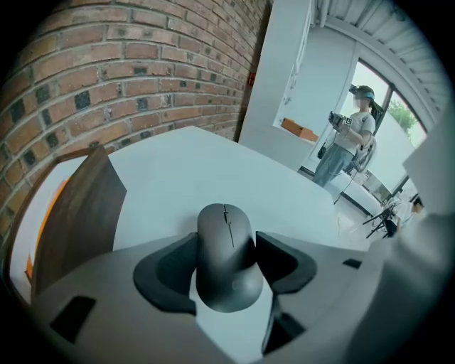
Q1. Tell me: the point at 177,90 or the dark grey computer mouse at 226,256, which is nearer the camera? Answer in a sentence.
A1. In this photo, of the point at 177,90 and the dark grey computer mouse at 226,256, the one closer to the camera is the dark grey computer mouse at 226,256.

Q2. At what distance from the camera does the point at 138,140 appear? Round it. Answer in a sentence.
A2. The point at 138,140 sits 30 centimeters from the camera.

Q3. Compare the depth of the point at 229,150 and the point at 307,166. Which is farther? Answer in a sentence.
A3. For the point at 229,150 versus the point at 307,166, the deeper object is the point at 307,166.

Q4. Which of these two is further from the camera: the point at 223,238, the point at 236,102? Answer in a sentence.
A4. In this photo, of the point at 223,238 and the point at 236,102, the more distant one is the point at 236,102.

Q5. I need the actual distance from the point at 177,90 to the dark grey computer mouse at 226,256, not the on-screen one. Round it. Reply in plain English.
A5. Straight-line distance, the point at 177,90 to the dark grey computer mouse at 226,256: 52 centimeters.

